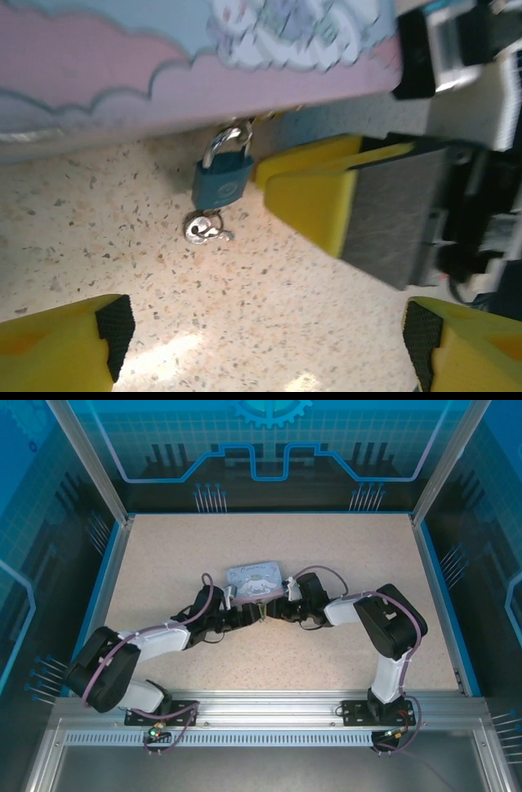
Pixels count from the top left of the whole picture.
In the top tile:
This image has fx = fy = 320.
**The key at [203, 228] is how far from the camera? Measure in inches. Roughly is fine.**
I'd estimate 6 in.

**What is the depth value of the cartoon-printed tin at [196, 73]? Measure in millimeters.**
About 70 mm.

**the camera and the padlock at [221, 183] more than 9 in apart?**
no

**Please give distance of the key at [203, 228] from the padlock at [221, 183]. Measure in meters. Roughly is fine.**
0.03 m

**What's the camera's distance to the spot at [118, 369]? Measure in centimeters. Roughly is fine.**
It's about 9 cm away.

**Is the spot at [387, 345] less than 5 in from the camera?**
no

